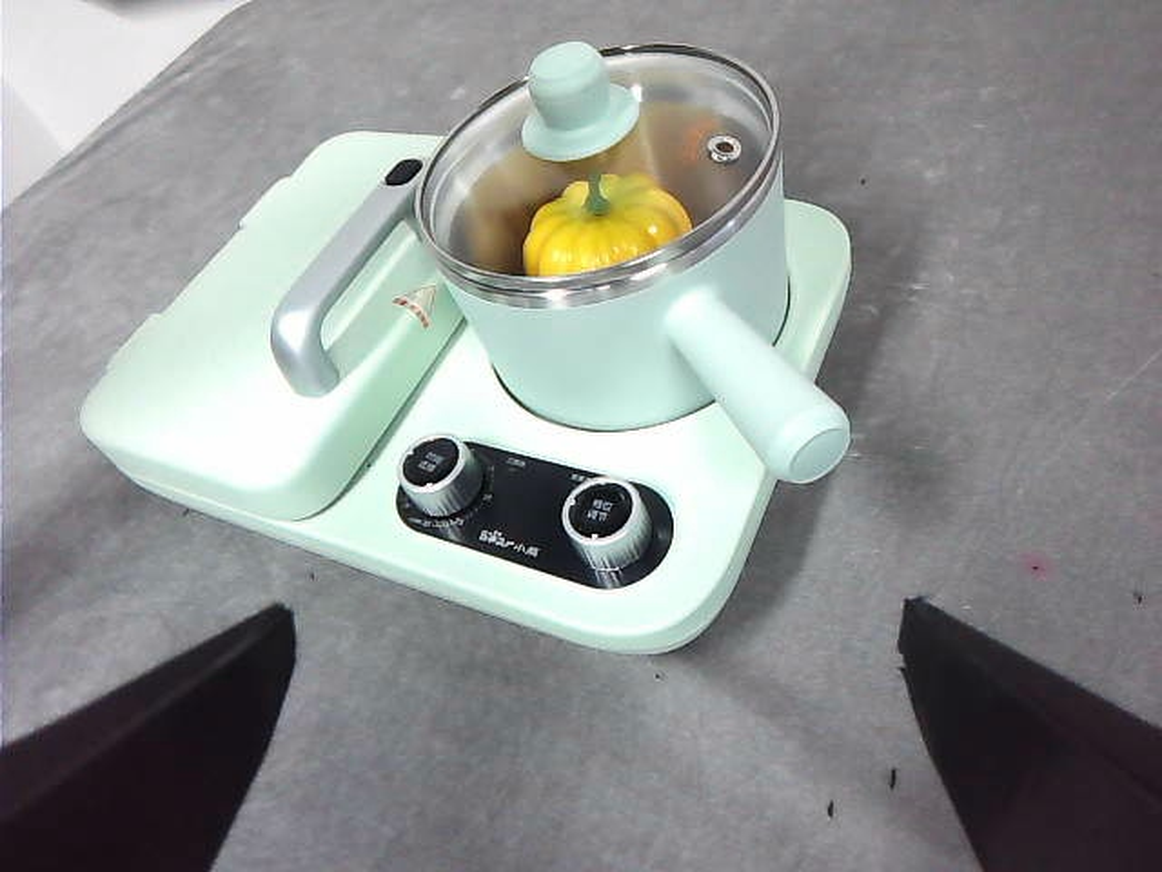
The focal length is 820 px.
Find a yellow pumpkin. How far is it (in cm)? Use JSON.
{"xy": [610, 218], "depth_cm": 37.7}
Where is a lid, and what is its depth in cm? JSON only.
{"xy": [547, 135], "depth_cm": 32.1}
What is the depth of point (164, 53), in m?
1.149
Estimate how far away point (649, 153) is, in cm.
37.5
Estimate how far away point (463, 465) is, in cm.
35.7
